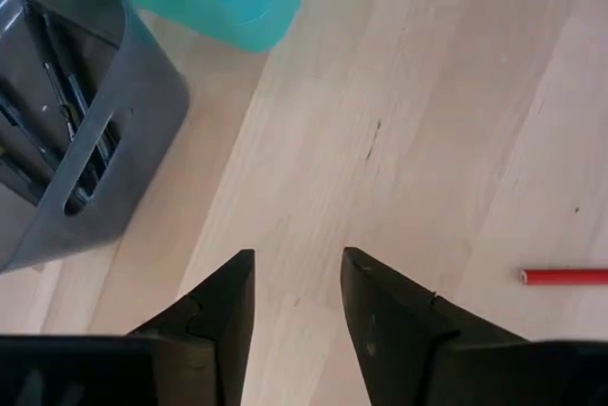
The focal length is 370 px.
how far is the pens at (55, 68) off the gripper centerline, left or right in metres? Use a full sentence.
For the fingers to line up with the pens at (55, 68), the hand should shift 0.140 metres left.
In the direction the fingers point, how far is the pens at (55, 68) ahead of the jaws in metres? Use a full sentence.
Along where the gripper points, the separation between its tips and the pens at (55, 68) is 0.149 metres.
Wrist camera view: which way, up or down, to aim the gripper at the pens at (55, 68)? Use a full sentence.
In the camera picture, the jaws need to travel toward the pens at (55, 68) by going up.
